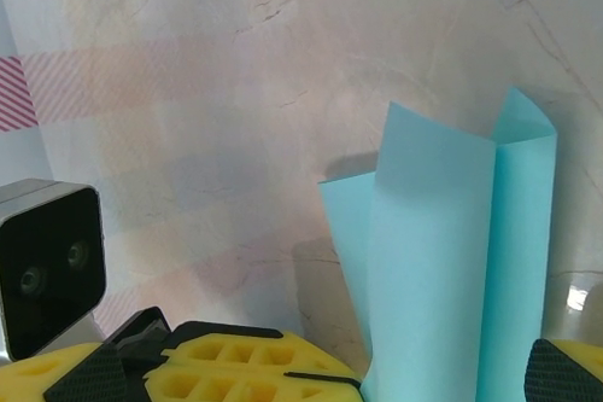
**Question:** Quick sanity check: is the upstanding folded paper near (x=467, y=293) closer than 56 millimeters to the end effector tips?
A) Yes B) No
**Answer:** A)

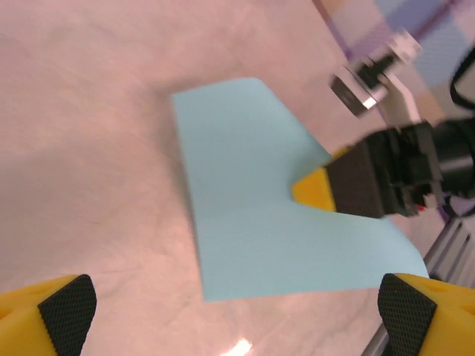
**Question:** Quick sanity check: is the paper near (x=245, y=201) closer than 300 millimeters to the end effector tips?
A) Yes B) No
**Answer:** A)

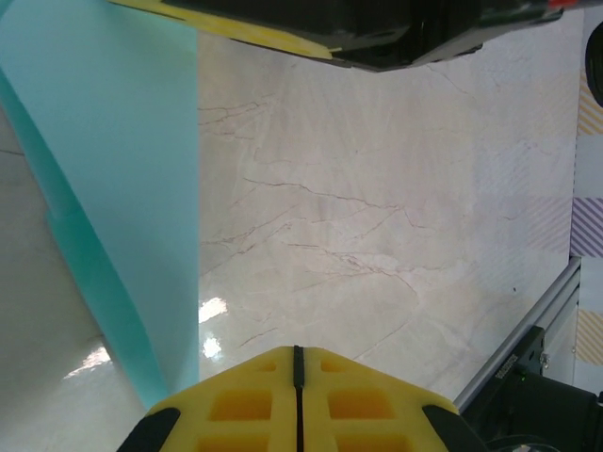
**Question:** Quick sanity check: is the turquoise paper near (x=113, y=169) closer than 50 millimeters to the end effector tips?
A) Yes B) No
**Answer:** B)

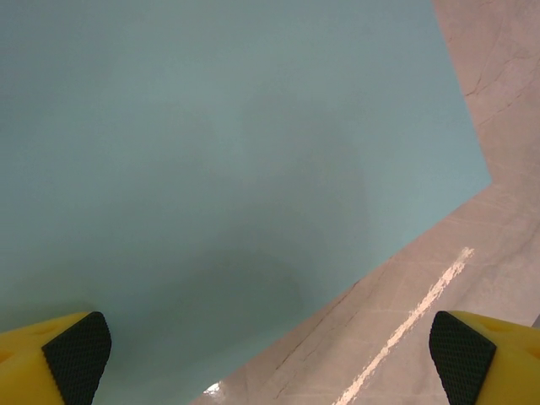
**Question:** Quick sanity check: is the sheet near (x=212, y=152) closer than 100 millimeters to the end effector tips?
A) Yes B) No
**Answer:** A)

